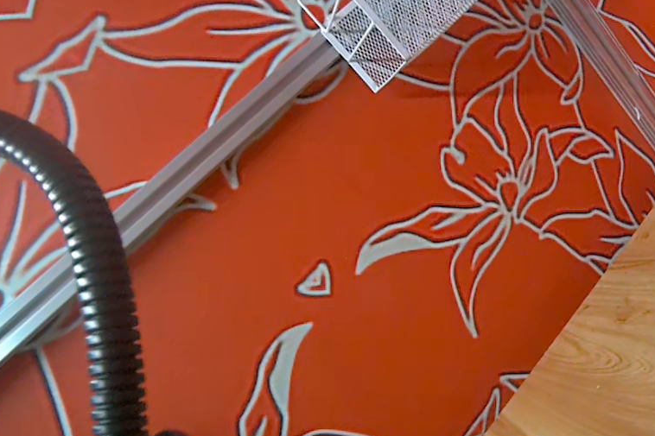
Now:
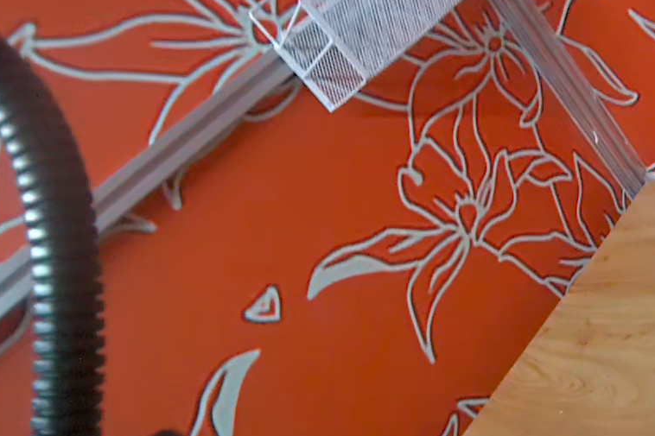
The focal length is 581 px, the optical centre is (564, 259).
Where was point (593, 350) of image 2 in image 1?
[631, 326]
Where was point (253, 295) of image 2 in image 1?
[305, 271]
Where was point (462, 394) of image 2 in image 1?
[504, 368]
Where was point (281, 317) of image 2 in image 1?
[331, 291]
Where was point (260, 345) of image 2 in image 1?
[312, 318]
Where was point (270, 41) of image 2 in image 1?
[318, 26]
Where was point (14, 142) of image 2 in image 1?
moved
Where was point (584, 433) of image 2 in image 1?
[620, 408]
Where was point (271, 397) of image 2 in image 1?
[323, 367]
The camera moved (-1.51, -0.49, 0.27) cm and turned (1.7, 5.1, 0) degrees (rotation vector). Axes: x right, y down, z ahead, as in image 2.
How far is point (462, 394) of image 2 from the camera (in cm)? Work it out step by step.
Match in image 1: (504, 368)
Lens distortion: small, but non-square pixels can throw off triangulation
Depth: about 75.8 cm
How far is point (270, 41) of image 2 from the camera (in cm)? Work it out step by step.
Match in image 1: (318, 26)
Lens distortion: small, but non-square pixels can throw off triangulation
Depth: about 64.6 cm
